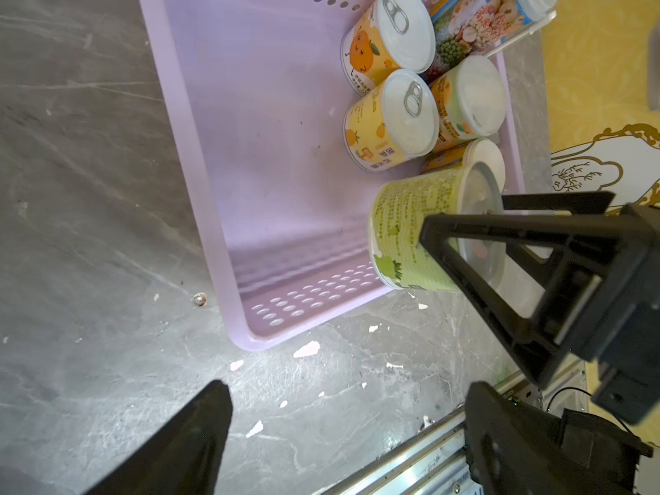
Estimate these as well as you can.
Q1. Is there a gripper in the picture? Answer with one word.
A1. Yes

Q2. How far apart, point to point, are the point at column 459, row 311 and the yellow-green pull-tab can located at column 400, row 201?
A2. ~270 mm.

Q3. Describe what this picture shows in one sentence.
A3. A black gripper holds a green-labelled can at the edge of a light purple plastic basket with several other cans in it, on a grey marbled surface.

Q4. Range to the point at column 24, row 357?
A4. ~175 mm.

Q5. Tell me the distance from the viewpoint to the yellow-green pull-tab can located at column 400, row 201.
A5. ~165 mm.

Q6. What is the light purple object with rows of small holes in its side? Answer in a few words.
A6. A plastic basket

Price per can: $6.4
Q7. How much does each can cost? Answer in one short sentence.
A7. Each can costs $6.4.

